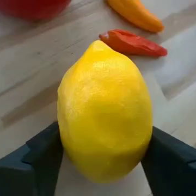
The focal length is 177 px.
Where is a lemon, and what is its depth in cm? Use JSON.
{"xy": [104, 111], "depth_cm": 7.5}
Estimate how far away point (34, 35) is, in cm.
11.2
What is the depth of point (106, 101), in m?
0.076
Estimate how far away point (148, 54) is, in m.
0.133
